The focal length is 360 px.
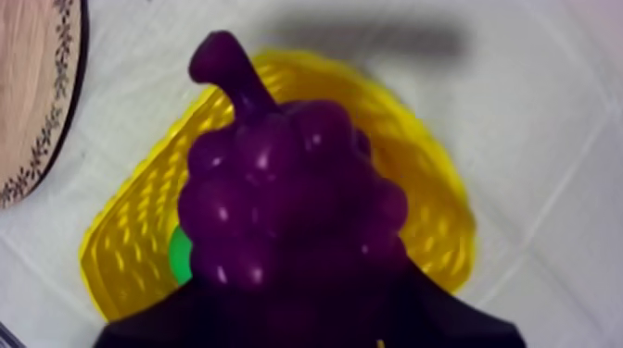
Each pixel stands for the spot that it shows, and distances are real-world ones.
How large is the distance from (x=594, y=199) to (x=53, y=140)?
494 millimetres

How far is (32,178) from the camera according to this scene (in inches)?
9.72

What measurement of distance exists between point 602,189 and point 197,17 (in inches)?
15.43

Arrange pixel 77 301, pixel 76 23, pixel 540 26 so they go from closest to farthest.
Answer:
1. pixel 76 23
2. pixel 540 26
3. pixel 77 301

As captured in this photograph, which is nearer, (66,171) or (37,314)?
(66,171)

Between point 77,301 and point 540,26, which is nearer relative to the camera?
point 540,26

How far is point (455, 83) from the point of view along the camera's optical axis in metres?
0.259

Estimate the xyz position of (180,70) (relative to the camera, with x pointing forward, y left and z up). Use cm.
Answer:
(25.0, 10.7, 7.9)

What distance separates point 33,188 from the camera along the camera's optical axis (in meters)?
0.254

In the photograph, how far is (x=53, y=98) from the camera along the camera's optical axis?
9.36 inches

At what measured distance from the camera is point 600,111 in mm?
258

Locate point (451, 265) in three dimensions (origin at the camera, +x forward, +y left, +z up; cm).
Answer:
(19.3, -7.5, -5.2)

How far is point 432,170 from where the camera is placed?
169 millimetres

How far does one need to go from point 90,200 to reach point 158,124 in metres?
0.096

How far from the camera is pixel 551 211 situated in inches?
10.85

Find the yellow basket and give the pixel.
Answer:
[131,245]

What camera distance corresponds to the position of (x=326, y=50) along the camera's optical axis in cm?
25.2

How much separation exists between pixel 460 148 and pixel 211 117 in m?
0.193
